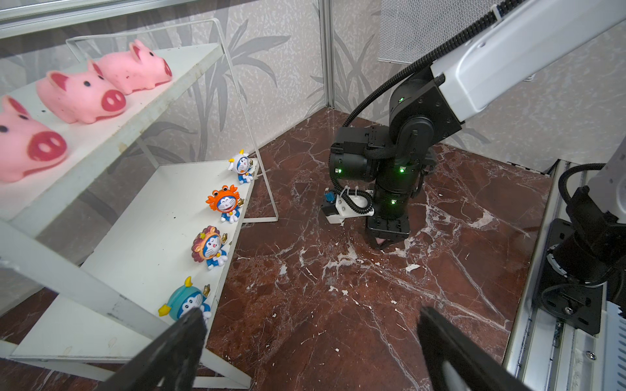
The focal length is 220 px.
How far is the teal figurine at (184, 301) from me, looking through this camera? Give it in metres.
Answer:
0.198m
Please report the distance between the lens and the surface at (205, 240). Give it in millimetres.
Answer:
239mm
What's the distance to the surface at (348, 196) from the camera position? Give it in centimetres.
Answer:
37.2cm
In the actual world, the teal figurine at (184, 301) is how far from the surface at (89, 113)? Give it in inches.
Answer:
6.1in
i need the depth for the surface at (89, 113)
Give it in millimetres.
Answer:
144mm
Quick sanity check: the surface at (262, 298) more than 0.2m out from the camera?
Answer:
yes
